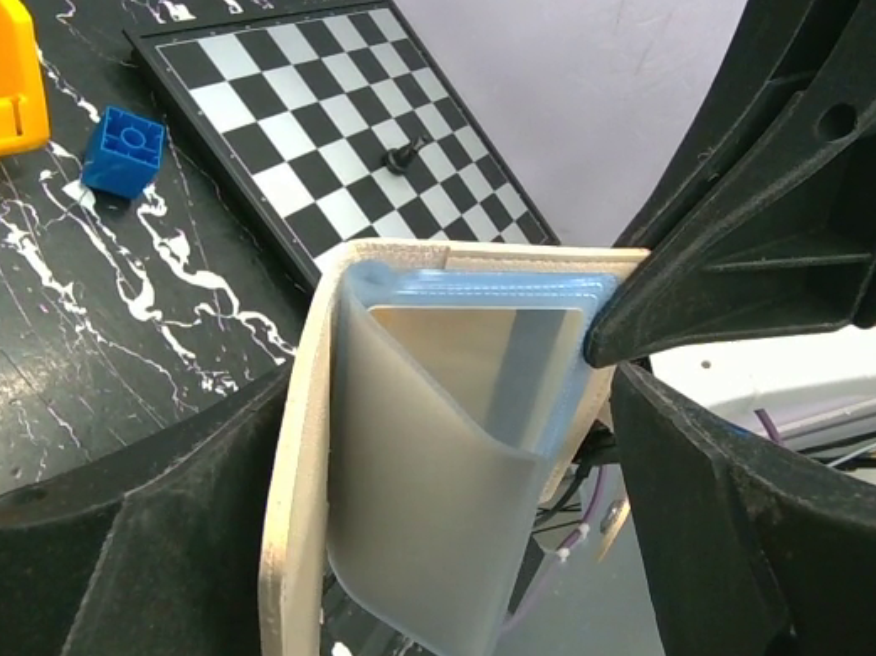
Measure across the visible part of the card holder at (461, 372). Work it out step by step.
Physical span ≈ 7.8 cm
Edges: (377, 614), (482, 273)
Apparent span = √((482 − 377)² + (614 − 273)²) = 357 px
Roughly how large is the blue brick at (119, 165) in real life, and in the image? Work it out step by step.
Physical span ≈ 4.9 cm
Edges: (109, 193), (138, 116)
Apparent span = √((138 − 109)² + (193 − 116)²) = 82 px
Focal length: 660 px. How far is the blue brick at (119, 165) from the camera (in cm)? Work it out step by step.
Depth = focal length × physical span ÷ apparent span = 660 × 4.9 ÷ 82 = 39.4 cm
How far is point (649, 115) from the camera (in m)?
0.65
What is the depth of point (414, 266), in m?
0.14
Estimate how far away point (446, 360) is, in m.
0.16
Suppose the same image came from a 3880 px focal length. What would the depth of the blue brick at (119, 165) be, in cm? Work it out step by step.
Depth = focal length × physical span ÷ apparent span = 3880 × 4.9 ÷ 82 = 231.9 cm
